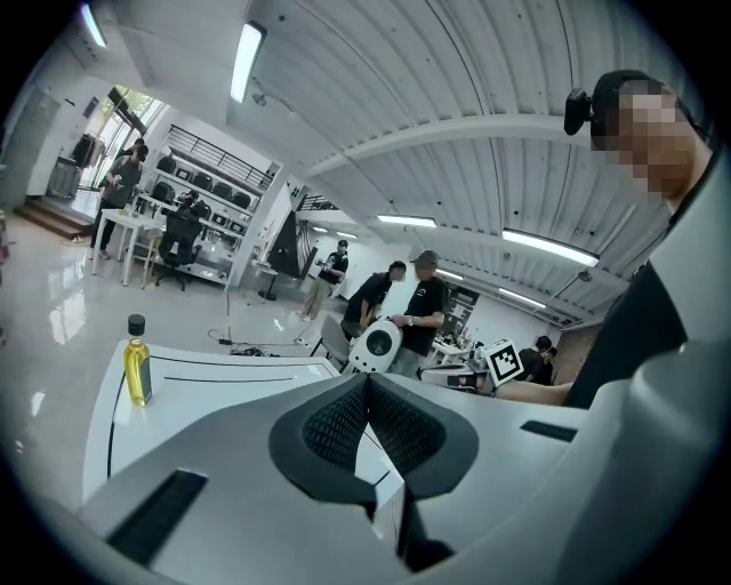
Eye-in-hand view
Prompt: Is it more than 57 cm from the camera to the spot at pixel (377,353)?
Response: Yes.

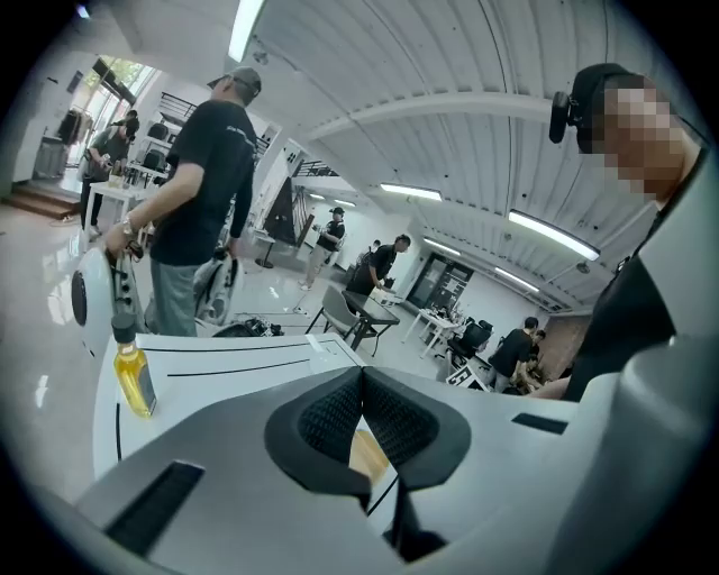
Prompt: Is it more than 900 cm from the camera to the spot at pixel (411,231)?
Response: No.

